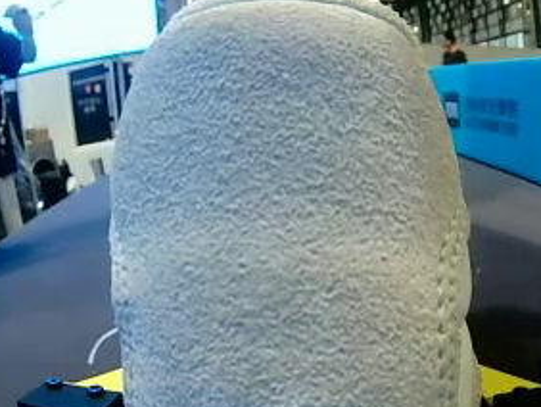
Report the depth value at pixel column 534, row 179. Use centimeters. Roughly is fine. 38 centimeters.
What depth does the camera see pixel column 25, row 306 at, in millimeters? The camera is 248 millimeters from pixel column 25, row 306.
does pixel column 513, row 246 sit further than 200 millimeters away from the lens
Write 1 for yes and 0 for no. 1
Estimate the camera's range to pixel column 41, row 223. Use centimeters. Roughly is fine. Roughly 48 centimeters.
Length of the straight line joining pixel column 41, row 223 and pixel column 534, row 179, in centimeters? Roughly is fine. About 61 centimeters, straight-line.
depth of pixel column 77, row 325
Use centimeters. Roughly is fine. Roughly 22 centimeters from the viewpoint.
